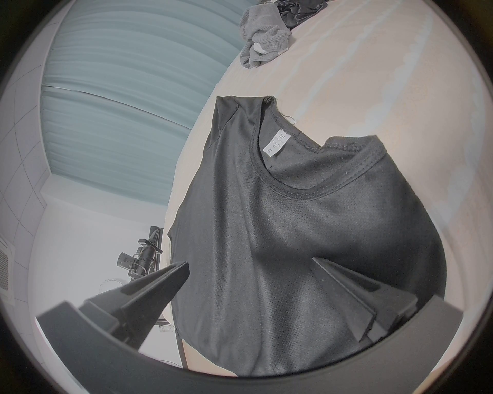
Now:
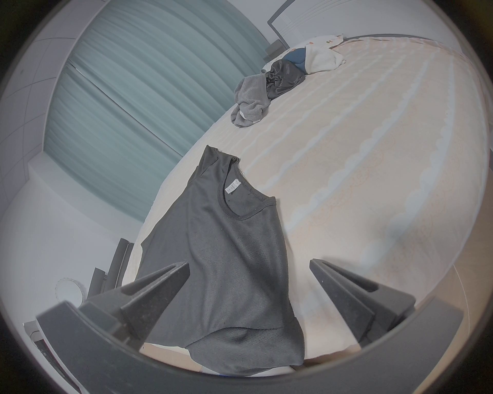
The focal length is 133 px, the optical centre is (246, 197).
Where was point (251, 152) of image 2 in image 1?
[300, 81]
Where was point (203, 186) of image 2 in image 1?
[226, 151]
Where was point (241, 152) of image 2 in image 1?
[278, 88]
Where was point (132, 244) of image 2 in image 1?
[161, 232]
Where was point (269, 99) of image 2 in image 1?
[288, 28]
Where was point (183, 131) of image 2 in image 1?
[186, 103]
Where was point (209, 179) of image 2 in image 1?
[232, 139]
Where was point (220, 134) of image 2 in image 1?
[230, 86]
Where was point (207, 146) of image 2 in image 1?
[218, 98]
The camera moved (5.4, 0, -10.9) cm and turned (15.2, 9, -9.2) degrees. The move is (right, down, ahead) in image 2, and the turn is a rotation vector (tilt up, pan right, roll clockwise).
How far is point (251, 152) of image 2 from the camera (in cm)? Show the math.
Match in image 1: (300, 81)
Lens distortion: too large to triangulate
Depth ≈ 29.1 cm
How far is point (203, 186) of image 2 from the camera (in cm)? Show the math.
Match in image 1: (226, 151)
Lens distortion: small
With the camera's turn undone = (226, 151) rotated by (-15.2, -9, 9.2) degrees = (210, 183)
Disparity in x = 210 - 203 = 7 px, too small to triangulate
Depth ≈ 35.4 cm
